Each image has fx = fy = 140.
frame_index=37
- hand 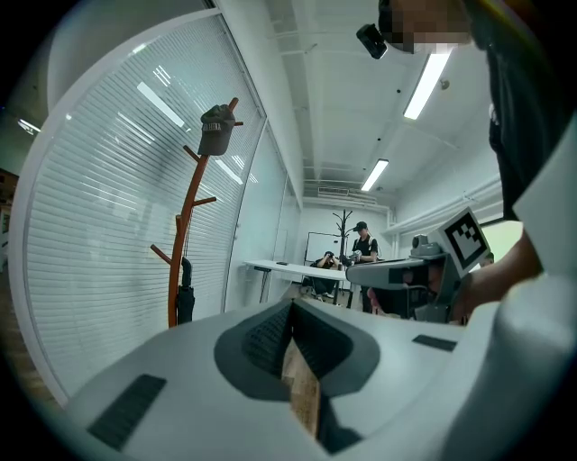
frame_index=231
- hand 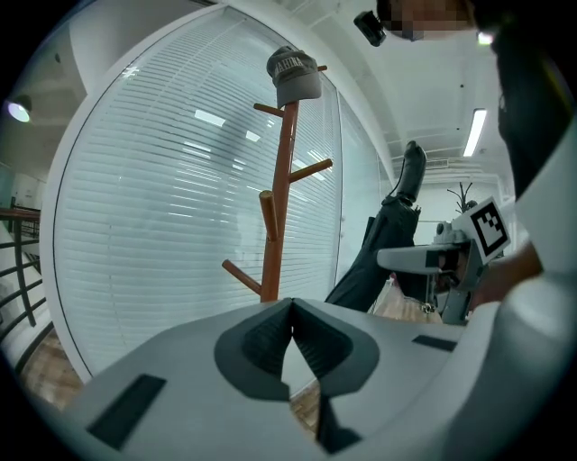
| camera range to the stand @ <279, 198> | 0.24 m |
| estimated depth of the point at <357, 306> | 0.17 m |
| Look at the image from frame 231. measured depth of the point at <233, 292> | 0.37 m |
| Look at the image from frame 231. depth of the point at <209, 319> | 0.06 m |
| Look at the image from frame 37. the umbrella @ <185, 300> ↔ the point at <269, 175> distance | 1.47 m |
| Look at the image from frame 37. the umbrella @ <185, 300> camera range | 0.36 m |
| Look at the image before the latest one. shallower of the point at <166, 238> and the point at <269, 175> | the point at <166, 238> |
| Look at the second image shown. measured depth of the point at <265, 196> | 0.15 m |
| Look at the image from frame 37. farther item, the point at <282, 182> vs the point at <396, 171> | the point at <396, 171> |
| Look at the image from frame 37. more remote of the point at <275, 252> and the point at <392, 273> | the point at <275, 252> |
